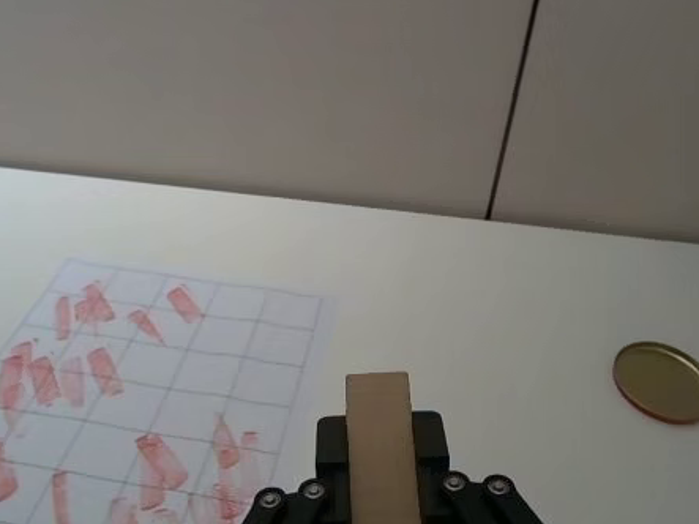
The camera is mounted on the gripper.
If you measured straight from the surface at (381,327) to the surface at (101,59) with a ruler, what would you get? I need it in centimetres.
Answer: approx 30.9 centimetres
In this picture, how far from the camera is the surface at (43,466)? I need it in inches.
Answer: Estimated at 13.9 inches.
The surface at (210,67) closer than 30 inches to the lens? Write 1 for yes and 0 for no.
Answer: 1
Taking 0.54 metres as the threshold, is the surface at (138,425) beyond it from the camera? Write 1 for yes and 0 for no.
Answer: 0
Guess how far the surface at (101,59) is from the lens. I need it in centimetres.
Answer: I'd say 50.1 centimetres.
